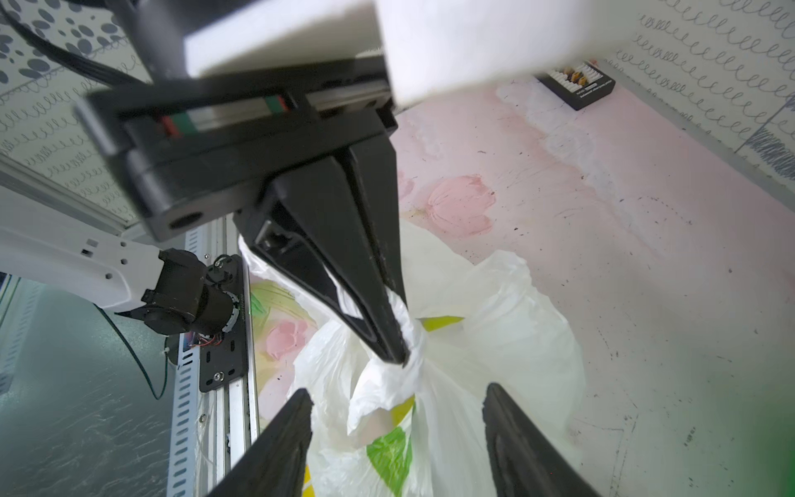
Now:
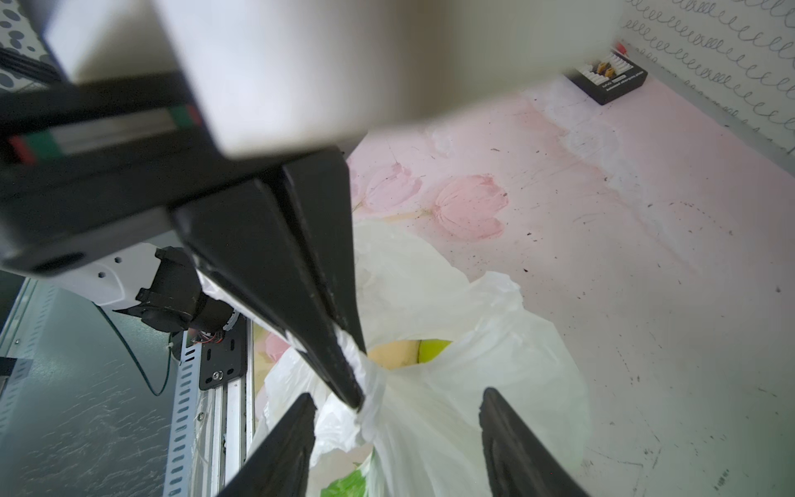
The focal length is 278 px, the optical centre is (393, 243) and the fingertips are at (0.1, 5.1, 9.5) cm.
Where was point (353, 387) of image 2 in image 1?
[400, 343]
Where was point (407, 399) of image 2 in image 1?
[435, 361]
